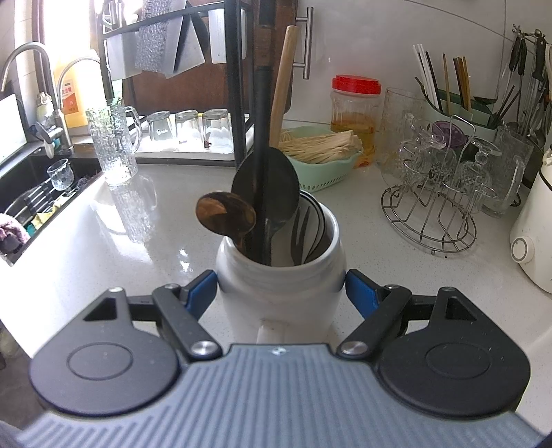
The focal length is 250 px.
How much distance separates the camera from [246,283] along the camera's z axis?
114 mm

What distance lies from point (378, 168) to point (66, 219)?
0.613m

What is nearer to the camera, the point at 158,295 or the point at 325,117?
the point at 158,295

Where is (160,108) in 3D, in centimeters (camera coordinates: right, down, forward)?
(-27.2, -23.7, 50.2)

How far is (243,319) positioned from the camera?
0.125 meters

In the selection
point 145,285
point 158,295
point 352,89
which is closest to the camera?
point 158,295

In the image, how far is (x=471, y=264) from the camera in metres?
0.281

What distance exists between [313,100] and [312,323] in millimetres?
497

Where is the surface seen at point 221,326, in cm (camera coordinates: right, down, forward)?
(-5.8, 11.3, 22.8)

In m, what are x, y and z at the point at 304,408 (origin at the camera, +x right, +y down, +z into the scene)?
(0.004, 0.037, 0.037)

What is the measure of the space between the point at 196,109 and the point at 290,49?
1.417 feet

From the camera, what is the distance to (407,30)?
374 mm

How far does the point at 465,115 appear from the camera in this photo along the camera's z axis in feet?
1.208

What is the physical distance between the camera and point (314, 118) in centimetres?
54.4

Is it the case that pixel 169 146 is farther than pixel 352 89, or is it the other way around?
pixel 169 146

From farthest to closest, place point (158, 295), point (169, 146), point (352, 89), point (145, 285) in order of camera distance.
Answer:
point (169, 146)
point (352, 89)
point (145, 285)
point (158, 295)

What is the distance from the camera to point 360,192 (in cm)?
41.5

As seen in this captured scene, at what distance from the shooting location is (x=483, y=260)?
0.285 meters

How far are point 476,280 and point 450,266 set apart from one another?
0.148 ft

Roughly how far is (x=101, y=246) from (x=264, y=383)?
14.40 inches

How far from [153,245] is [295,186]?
274mm

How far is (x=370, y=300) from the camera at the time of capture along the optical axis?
0.102 meters

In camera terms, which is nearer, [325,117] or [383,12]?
[383,12]
